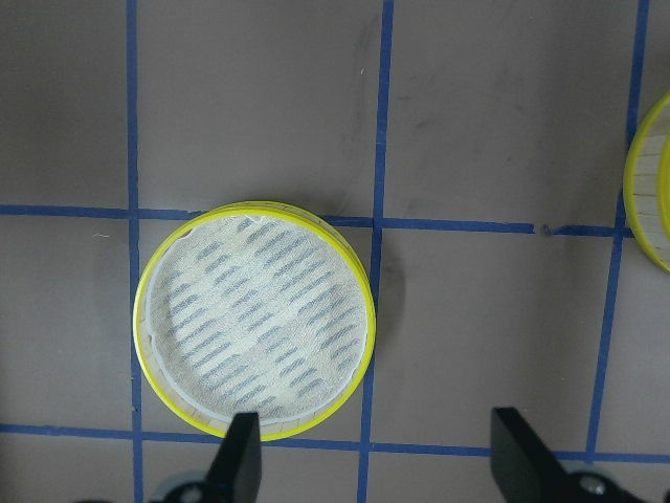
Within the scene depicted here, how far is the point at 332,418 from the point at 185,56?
0.392m

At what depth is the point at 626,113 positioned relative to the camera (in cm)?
46.2

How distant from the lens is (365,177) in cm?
47.5

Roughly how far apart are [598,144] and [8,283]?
0.608 meters

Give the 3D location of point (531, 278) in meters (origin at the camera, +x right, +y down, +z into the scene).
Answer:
(0.191, 0.030, 0.486)

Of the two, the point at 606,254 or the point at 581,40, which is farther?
the point at 606,254

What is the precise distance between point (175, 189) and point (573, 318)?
1.381ft

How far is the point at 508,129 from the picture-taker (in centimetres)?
46.5

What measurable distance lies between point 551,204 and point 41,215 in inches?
20.05

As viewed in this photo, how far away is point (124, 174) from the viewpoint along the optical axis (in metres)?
0.479

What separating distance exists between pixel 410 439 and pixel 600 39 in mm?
438

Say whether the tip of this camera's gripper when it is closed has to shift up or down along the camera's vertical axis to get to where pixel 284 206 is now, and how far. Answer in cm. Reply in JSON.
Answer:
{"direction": "up", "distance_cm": 9.9}

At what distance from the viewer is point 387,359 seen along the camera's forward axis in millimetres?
502

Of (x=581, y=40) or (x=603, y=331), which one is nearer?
(x=581, y=40)

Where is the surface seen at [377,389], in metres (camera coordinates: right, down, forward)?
(0.038, 0.148, 0.507)

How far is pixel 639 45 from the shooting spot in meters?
0.452

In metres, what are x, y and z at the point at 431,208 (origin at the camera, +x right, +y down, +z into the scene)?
(0.089, -0.040, 0.478)

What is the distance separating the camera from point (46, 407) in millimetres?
518

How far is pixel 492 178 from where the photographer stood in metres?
0.473

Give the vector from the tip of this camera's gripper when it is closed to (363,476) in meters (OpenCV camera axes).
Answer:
(0.013, 0.186, 0.362)

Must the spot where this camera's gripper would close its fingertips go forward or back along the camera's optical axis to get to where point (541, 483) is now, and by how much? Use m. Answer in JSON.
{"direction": "back", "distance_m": 0.044}

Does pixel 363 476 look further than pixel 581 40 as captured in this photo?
Yes

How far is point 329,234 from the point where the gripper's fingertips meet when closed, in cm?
27.6

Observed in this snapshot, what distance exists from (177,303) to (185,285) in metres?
0.019

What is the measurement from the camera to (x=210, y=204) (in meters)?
0.482
